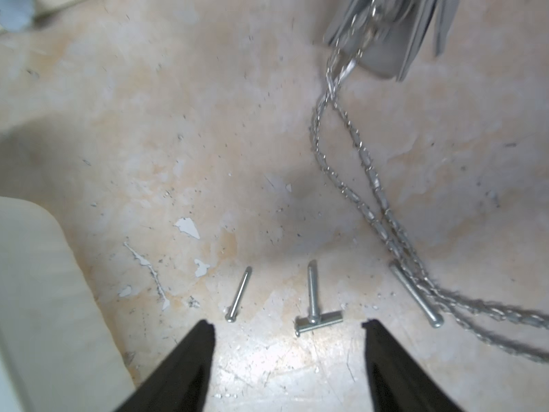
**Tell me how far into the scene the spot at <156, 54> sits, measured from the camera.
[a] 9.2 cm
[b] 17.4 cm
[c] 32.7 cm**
b

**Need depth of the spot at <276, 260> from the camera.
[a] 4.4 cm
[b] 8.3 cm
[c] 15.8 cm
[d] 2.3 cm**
c

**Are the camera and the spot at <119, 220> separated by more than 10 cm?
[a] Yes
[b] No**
a

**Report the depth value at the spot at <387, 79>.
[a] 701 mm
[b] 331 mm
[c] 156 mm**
c

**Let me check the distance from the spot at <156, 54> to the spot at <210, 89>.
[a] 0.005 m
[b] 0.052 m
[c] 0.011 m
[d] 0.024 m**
b

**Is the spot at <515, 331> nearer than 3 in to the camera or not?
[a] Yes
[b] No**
b

